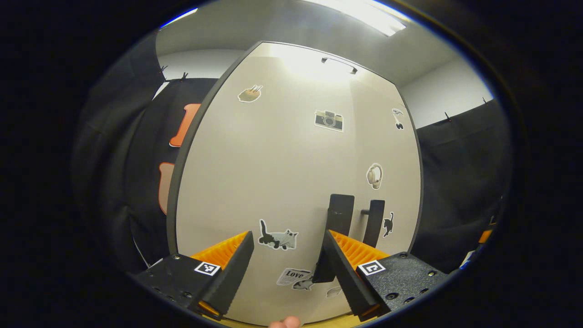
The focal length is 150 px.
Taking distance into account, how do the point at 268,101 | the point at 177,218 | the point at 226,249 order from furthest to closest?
the point at 268,101 → the point at 177,218 → the point at 226,249

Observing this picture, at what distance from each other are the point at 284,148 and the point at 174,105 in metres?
0.87

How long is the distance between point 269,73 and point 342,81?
175 millimetres

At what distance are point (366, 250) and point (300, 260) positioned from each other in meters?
0.12

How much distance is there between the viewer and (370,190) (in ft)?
0.71

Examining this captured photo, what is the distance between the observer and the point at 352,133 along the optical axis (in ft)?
0.79

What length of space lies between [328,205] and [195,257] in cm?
18.0

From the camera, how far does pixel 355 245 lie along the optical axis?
0.343ft

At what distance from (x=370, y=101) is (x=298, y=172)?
0.28 meters

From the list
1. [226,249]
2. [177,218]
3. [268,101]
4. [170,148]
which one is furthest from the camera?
[170,148]

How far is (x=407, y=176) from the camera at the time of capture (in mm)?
245

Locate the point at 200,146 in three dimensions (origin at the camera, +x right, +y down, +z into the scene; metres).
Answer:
(-0.134, -0.034, 0.185)

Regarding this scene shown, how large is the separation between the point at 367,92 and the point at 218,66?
1061 millimetres

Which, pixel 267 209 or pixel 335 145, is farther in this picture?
pixel 335 145

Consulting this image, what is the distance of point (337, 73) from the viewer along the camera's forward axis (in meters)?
0.29

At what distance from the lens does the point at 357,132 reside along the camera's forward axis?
244mm

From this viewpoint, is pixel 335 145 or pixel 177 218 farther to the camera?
pixel 335 145

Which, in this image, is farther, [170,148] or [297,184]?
[170,148]

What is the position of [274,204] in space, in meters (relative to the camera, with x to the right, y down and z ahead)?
(-0.021, 0.057, 0.186)

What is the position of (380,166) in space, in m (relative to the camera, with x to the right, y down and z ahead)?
(0.168, -0.001, 0.235)

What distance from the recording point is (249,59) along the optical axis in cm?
25.3

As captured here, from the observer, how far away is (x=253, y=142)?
0.20 meters

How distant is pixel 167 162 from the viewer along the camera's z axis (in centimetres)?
52.7
